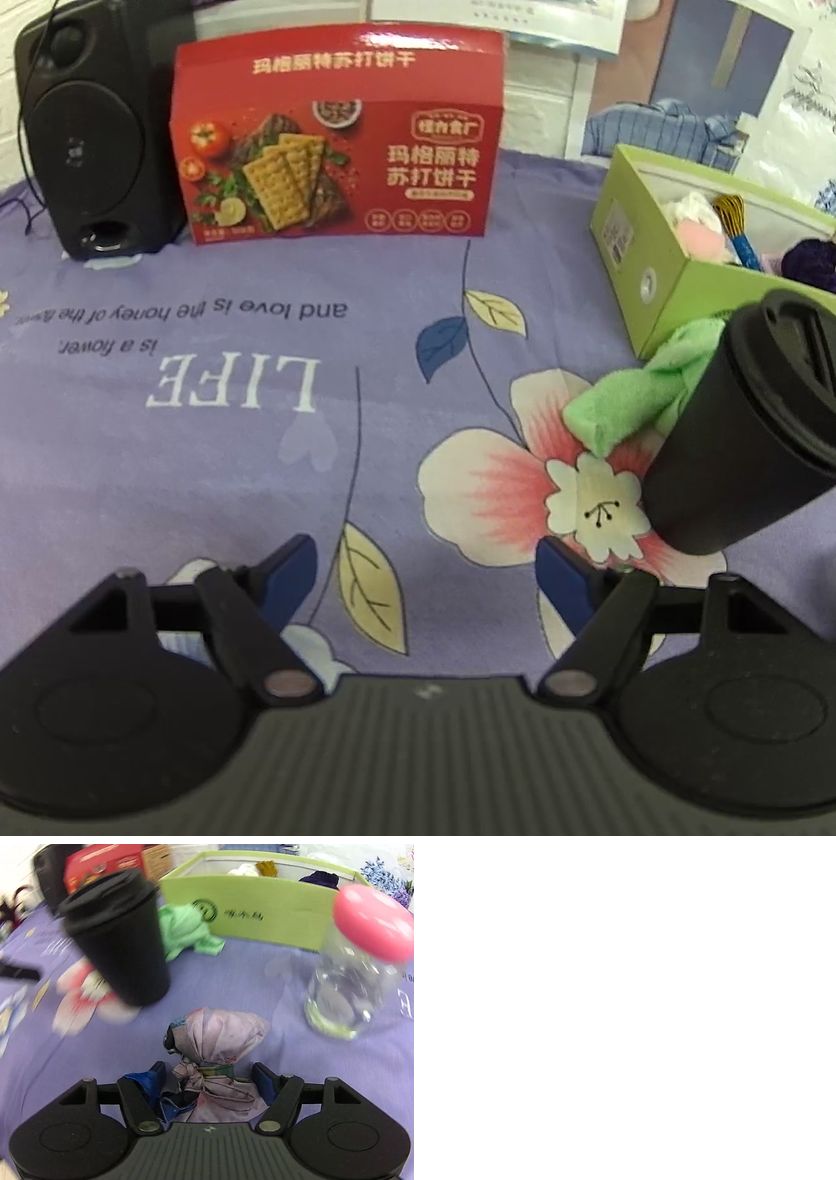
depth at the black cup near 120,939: 0.131 m.
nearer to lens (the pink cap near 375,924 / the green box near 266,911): The pink cap.
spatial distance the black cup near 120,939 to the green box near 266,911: 0.167 m.
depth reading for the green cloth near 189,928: 0.221 m.
